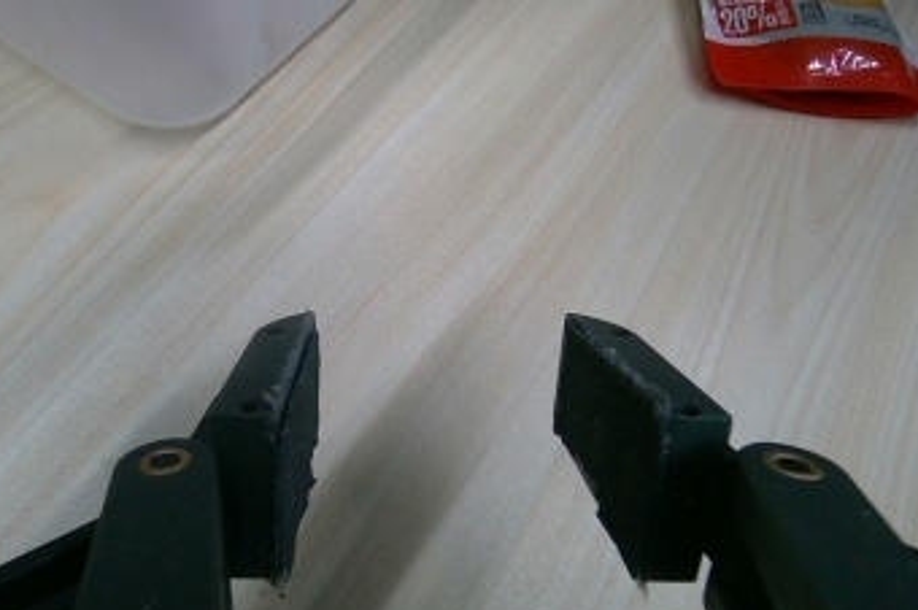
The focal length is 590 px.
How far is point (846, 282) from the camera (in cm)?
17.4
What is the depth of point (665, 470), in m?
0.069
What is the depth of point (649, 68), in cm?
19.7
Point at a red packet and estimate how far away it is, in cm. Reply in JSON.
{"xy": [824, 47], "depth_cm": 19.1}
